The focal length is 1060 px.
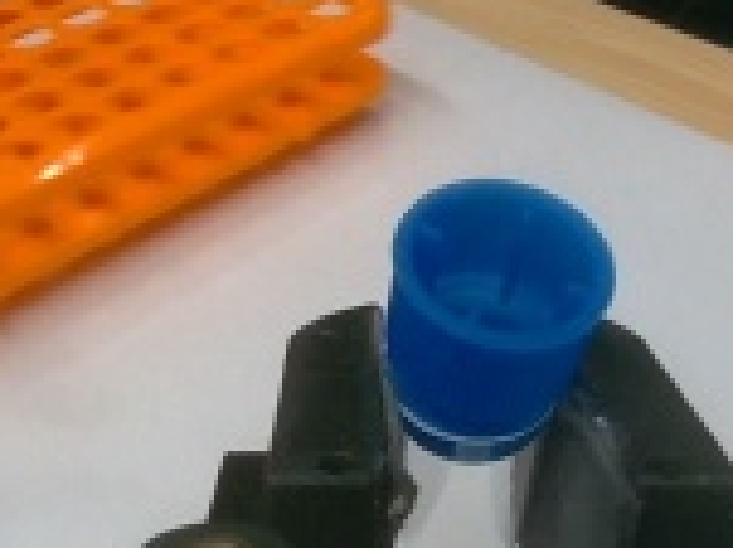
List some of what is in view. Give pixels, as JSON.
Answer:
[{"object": "clear test tube", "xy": [468, 492]}]

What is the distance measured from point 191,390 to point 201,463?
0.030 metres

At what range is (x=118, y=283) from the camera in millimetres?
357

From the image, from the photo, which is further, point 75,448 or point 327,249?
point 327,249

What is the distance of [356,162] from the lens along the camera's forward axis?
406 millimetres

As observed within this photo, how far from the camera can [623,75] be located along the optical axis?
487 mm

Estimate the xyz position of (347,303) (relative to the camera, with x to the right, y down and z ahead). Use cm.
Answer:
(-0.6, 1.0, 34.4)

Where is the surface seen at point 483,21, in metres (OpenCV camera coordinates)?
(0.058, -0.125, 0.536)

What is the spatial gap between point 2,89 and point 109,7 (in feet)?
0.197

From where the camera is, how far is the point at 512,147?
0.408 metres

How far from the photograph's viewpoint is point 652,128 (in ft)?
1.358

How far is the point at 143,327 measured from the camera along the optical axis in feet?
1.115

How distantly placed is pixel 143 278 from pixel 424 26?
20.1 cm

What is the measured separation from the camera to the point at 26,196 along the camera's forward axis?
1.065 ft

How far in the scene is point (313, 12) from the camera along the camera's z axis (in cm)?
40.3

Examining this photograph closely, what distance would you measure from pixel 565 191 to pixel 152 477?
18.3 cm
